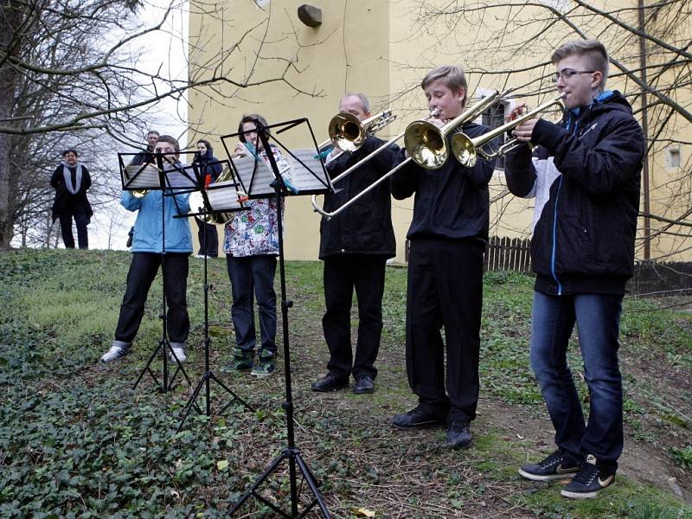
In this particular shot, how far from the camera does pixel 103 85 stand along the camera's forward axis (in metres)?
6.00

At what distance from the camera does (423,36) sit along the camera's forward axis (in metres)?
12.2

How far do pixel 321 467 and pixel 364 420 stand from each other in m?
0.76

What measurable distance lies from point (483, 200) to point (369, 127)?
1.12m

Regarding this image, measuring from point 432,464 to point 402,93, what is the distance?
4.64 m

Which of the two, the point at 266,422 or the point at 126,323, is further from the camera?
the point at 126,323

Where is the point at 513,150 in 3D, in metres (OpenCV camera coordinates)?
(0.89, -0.58, 3.52)

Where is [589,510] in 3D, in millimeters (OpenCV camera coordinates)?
(1201, 1240, 3254)

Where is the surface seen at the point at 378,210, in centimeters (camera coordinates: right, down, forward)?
(24, -36, 485)

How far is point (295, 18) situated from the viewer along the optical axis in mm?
14047

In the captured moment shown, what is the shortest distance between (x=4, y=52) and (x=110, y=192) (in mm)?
21239

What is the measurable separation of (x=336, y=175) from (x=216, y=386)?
6.35 ft

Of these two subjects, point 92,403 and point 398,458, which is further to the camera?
point 92,403

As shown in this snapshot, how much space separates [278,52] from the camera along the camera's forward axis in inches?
572

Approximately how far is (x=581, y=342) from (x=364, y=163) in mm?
2088

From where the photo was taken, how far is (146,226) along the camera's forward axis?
5926 mm

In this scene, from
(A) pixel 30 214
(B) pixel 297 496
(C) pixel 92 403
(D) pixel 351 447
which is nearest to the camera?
(B) pixel 297 496

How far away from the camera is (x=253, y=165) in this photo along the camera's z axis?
3.46 m

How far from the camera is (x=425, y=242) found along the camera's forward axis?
4086 mm

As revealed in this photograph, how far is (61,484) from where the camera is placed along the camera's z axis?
360 cm

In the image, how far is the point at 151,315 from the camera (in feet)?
25.9

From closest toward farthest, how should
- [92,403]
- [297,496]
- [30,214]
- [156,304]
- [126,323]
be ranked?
1. [297,496]
2. [92,403]
3. [126,323]
4. [156,304]
5. [30,214]
